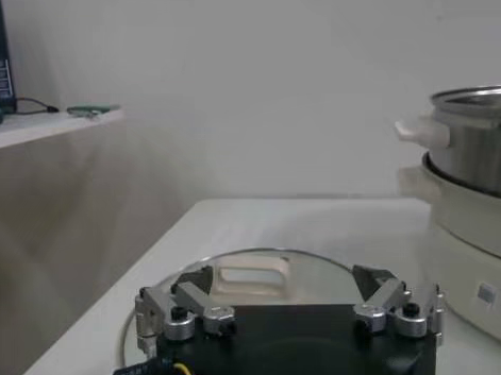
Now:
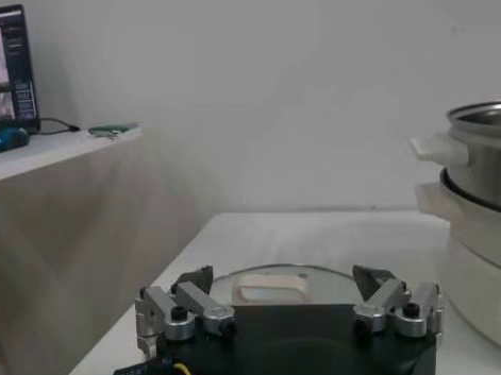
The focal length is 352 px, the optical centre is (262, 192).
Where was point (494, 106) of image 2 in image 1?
[477, 92]
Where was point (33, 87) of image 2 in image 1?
[9, 65]
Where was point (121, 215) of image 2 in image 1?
[102, 200]
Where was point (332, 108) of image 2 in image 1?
[318, 94]
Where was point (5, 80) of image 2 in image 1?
out of view
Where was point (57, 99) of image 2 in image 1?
[36, 79]
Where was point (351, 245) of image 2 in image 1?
[334, 231]
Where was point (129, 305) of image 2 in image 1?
[110, 292]
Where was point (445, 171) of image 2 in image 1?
[427, 154]
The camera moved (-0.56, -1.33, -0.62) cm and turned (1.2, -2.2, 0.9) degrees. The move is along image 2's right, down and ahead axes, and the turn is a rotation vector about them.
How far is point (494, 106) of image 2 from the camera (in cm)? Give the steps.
In image 1: (477, 92)
Lens distortion: small
With the camera's turn undone = (477, 92) rotated by (-1.2, 2.2, -0.9) degrees = (493, 94)
Parallax in y = 94 - 106 = -12 px
Pixels from centre = 94 - 192 = -98 px
Depth = (focal length * move down - pixels from centre * move ahead) / parallax = (352 * (-1.33) - (-98) * (-0.62)) / (-12) = (-468.16 - 60.76) / (-12) = -528.92 / (-12) = 44.1 cm
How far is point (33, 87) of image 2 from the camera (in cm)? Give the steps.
In image 1: (9, 65)
Lens distortion: small
With the camera's turn undone = (9, 65) rotated by (-1.2, 2.2, -0.9) degrees = (29, 80)
Parallax in y = 80 - 87 = -7 px, too small to triangulate
Estimated depth ~ 74.8 cm
